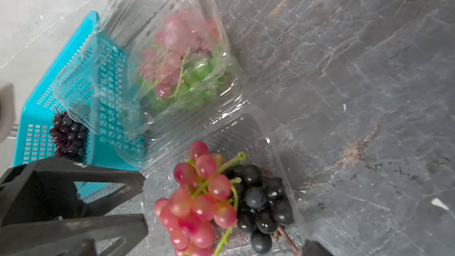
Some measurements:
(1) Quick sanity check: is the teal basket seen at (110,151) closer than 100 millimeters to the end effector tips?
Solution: No.
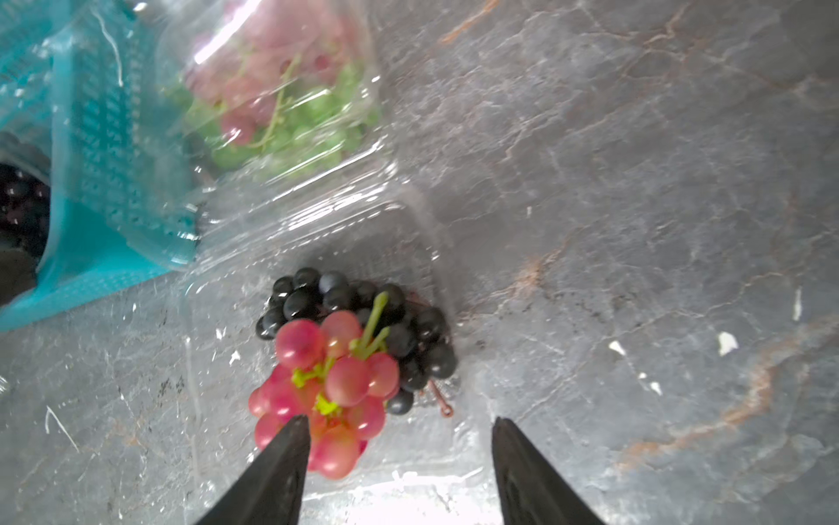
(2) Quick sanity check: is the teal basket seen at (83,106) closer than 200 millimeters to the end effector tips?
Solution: No.
